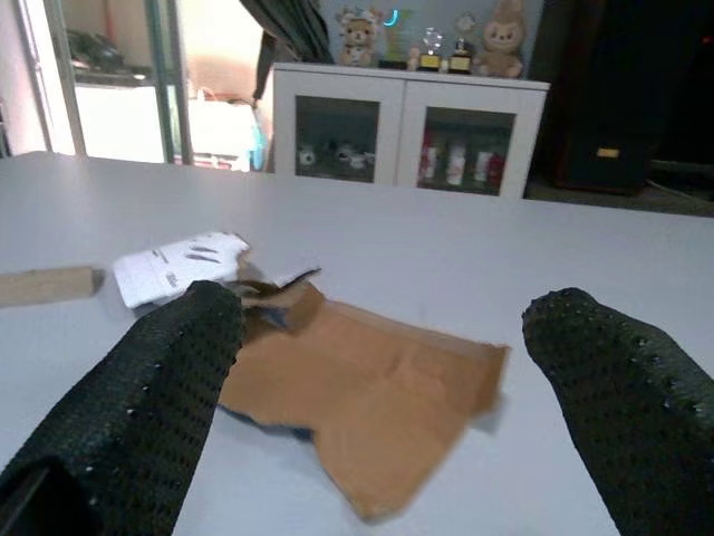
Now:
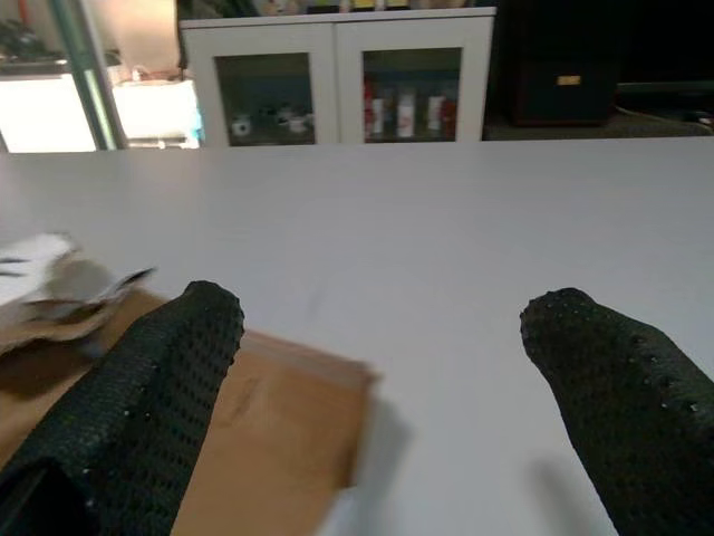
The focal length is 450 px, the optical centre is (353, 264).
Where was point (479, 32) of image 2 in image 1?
[532, 103]
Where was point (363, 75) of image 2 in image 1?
[424, 127]
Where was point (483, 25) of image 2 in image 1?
[537, 97]
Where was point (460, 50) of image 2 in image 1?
[513, 116]
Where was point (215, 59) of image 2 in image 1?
[296, 97]
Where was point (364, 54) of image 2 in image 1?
[428, 109]
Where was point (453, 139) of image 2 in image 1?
[497, 193]
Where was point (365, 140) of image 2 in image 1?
[418, 183]
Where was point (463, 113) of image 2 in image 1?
[509, 170]
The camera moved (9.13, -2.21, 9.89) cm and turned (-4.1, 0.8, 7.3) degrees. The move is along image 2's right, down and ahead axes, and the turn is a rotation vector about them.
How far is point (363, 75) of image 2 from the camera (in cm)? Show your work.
Match in image 1: (424, 127)
Lens distortion: small
Corrected for the turn = (424, 127) rotated by (4.1, -0.8, -7.3) degrees = (399, 84)
Shift in x = 399 - 363 = 36 px
Pixels from centre = 399 - 353 = 46 px
Depth = (focal length * move right - pixels from centre * move ahead) / shift = (450 * 9.13 - 46 * 9.89) / 36 = (4108.5 - 454.94) / 36 = 3653.56 / 36 = 101.5 cm
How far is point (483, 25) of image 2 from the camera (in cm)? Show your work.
Match in image 1: (537, 97)
Lens distortion: small
Corrected for the turn = (537, 97) rotated by (4.1, -0.8, -7.3) degrees = (510, 38)
Shift in x = 510 - 483 = 27 px
Pixels from centre = 510 - 353 = 157 px
Depth = (focal length * move right - pixels from centre * move ahead) / shift = (450 * 9.13 - 157 * 9.89) / 27 = (4108.5 - 1552.73) / 27 = 2555.77 / 27 = 94.7 cm
